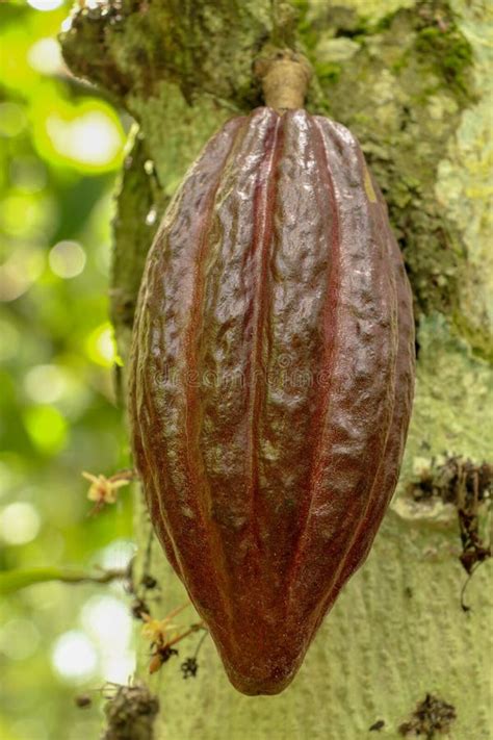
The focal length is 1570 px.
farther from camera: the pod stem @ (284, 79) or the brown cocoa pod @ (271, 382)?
The pod stem.
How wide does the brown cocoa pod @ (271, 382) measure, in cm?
8.0 cm.
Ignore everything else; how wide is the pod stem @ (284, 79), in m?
0.017 m.
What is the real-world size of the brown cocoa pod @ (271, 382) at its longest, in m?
0.167 m.
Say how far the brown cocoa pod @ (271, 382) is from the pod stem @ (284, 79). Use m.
0.137 m.
